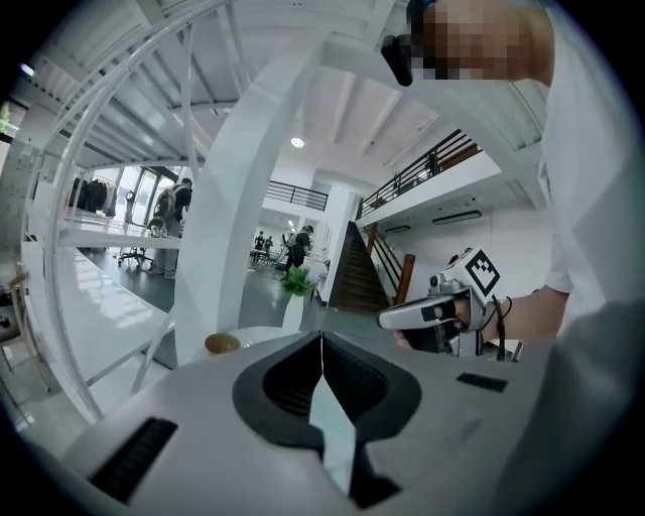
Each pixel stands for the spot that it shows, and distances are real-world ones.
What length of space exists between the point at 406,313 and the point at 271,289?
282.5 cm

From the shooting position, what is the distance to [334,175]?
5.58 m

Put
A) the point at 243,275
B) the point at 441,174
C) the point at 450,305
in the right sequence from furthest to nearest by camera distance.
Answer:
the point at 441,174 → the point at 243,275 → the point at 450,305

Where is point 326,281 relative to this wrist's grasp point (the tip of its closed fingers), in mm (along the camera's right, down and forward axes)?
(46, 345, 2480)

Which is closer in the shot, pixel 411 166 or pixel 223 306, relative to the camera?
pixel 223 306

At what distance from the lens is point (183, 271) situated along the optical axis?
46.3 cm

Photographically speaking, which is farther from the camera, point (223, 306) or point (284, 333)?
point (284, 333)

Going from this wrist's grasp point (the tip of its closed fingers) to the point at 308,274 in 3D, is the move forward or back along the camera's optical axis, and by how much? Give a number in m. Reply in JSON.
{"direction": "forward", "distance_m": 0.457}

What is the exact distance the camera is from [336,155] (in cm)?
537.7

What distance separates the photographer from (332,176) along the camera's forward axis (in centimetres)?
558.2

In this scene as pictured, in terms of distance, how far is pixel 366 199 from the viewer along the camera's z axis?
17.812 ft

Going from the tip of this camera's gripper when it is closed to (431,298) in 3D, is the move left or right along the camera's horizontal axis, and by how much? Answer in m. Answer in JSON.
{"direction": "right", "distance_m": 0.149}

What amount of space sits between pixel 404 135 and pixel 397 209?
2.96 metres

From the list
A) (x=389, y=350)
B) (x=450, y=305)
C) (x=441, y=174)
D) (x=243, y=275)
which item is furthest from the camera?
(x=441, y=174)

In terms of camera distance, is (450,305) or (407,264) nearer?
(450,305)

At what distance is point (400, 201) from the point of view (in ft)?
10.57

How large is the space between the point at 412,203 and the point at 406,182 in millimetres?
913

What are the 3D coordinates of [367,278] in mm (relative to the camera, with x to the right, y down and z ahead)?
(996, 452, 3316)

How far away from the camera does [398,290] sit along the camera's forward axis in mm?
2678

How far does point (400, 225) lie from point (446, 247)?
1617 mm

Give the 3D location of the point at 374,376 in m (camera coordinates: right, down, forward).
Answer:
(0.024, 0.055, 0.059)

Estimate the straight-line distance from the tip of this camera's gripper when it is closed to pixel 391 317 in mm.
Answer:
121

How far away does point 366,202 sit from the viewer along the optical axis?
550.4 centimetres

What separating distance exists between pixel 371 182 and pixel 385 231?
237.8 cm

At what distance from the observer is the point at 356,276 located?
3.26 metres

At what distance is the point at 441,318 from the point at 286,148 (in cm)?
693.2

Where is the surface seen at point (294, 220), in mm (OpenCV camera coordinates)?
(-1039, -1424, 5488)
